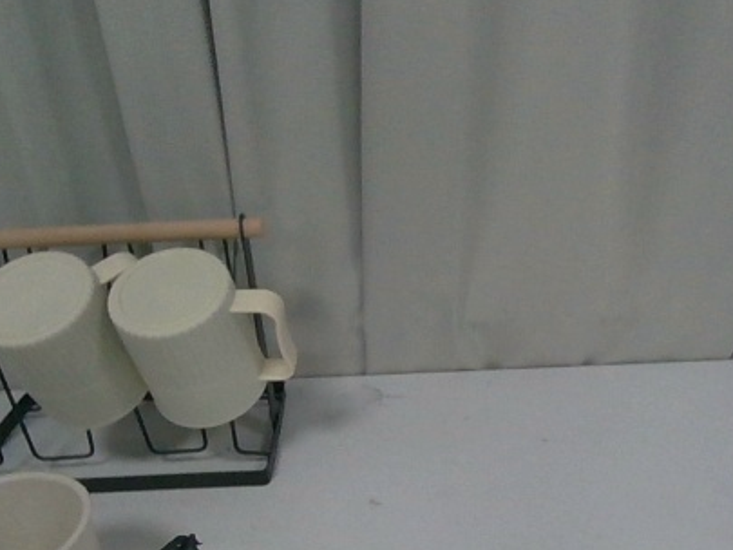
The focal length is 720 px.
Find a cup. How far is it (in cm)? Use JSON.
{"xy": [37, 310], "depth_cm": 42.9}
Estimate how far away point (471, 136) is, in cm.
51.9
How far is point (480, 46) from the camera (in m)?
0.485
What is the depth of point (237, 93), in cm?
49.0
